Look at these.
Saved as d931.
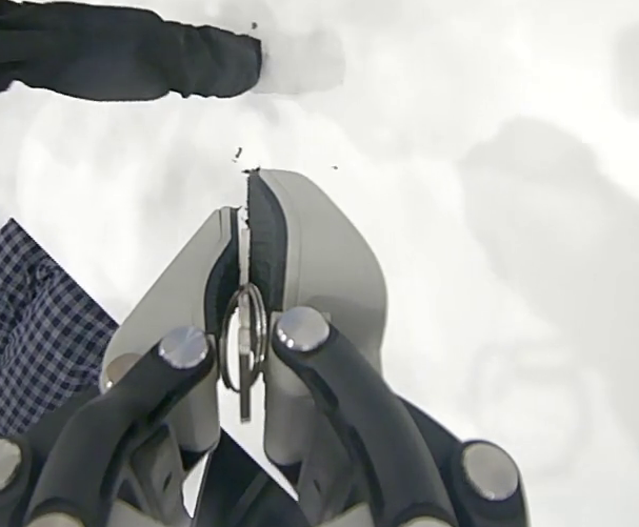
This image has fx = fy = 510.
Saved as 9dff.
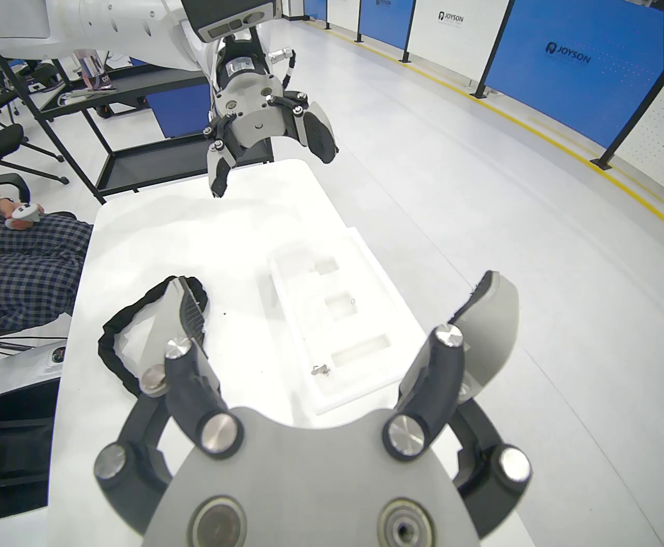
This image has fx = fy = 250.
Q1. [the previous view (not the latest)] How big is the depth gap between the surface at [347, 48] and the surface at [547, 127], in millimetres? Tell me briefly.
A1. 46 millimetres farther.

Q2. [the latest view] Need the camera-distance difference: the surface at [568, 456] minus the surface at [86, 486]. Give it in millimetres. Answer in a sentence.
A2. It's 458 millimetres deeper.

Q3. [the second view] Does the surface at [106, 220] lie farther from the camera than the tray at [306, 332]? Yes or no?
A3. Yes.

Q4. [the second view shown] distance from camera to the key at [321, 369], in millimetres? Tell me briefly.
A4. Looks like 370 millimetres.

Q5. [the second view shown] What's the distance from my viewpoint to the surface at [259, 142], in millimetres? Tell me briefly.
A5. Looks like 1223 millimetres.

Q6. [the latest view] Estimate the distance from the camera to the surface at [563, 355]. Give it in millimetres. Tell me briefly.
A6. 983 millimetres or so.

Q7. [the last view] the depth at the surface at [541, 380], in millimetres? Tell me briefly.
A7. Estimated at 929 millimetres.

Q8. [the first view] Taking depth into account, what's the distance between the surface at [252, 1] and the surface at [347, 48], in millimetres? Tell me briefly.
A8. Close to 81 millimetres.

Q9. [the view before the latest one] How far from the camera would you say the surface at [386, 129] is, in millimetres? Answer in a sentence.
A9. It's 272 millimetres away.

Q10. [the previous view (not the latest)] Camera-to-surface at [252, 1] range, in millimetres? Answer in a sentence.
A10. It's 303 millimetres away.

